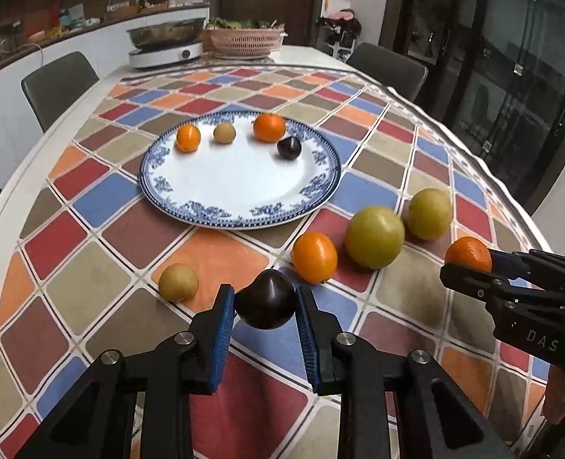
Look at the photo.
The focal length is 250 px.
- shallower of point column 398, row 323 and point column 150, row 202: Point column 398, row 323
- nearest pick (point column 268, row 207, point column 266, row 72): Point column 268, row 207
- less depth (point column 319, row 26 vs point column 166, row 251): Point column 166, row 251
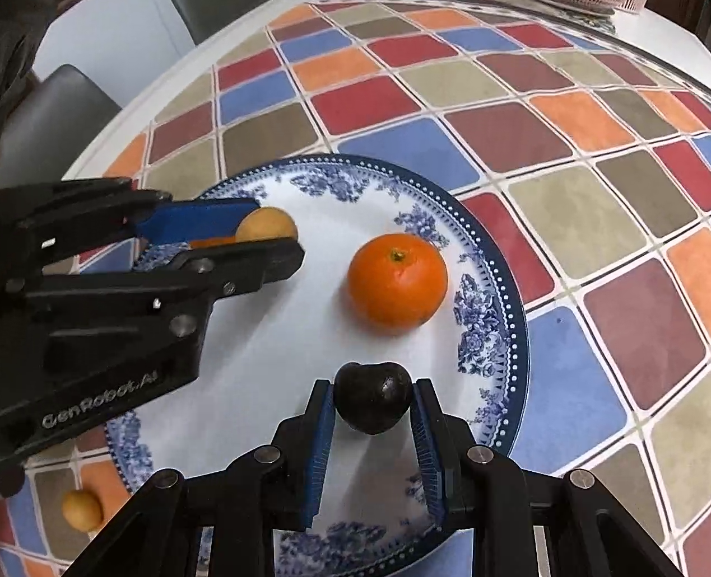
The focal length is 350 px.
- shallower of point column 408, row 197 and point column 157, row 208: Point column 157, row 208
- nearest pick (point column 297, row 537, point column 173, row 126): Point column 297, row 537
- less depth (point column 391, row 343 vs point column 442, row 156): Point column 391, row 343
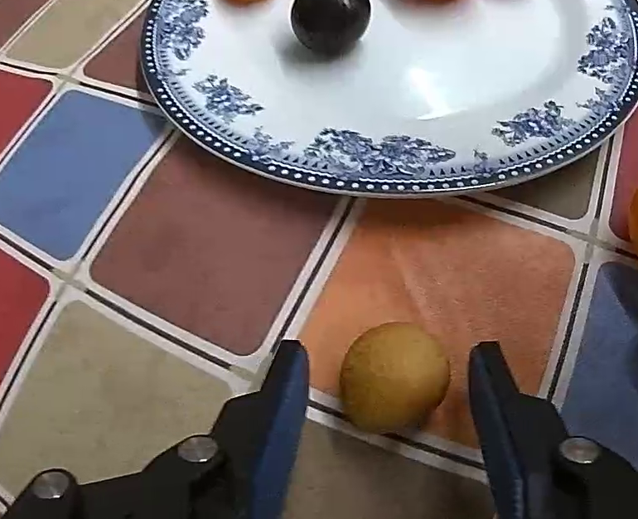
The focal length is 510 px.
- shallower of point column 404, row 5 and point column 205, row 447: Point column 205, row 447
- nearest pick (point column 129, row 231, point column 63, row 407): Point column 63, row 407
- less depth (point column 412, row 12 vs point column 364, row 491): Point column 364, row 491
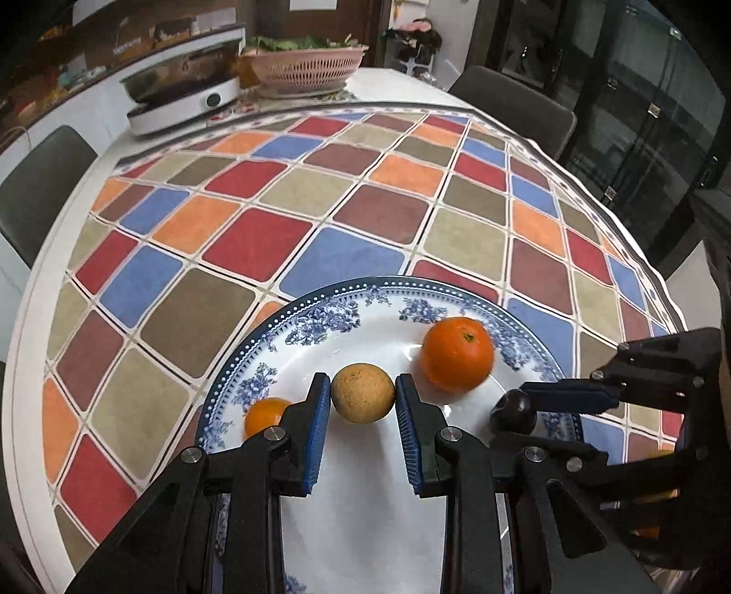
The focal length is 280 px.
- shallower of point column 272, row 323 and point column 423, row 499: Point column 423, row 499
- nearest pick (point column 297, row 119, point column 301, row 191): Point column 301, row 191
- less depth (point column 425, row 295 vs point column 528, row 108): Point column 425, row 295
